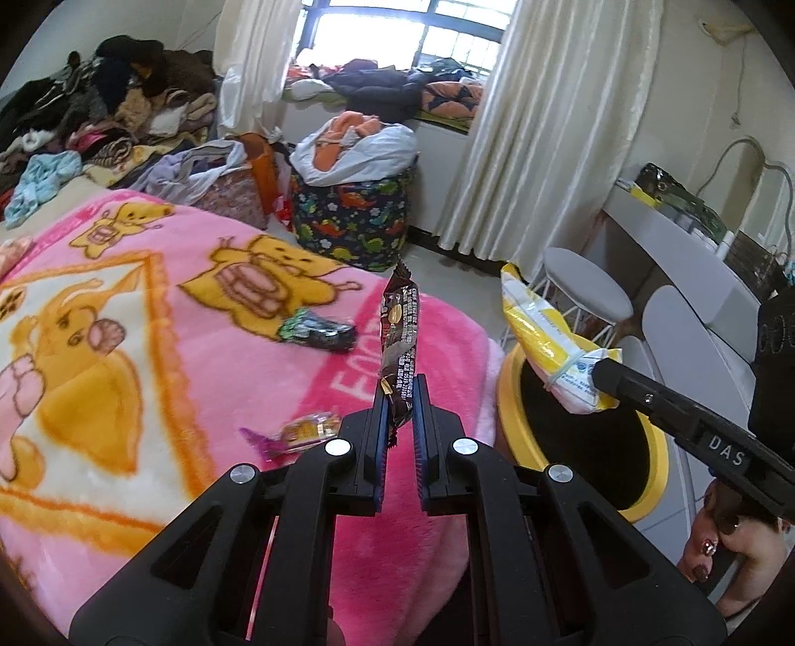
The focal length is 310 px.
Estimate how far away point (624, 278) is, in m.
1.249
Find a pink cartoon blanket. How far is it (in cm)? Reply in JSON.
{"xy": [149, 308], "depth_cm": 25.7}
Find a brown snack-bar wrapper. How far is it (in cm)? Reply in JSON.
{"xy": [398, 323], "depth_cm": 12.7}
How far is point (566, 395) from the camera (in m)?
0.162
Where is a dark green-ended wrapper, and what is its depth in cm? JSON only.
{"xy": [318, 332], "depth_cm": 29.7}
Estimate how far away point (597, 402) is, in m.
0.148
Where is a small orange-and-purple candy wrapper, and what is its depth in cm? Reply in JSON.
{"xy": [298, 432], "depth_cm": 21.6}
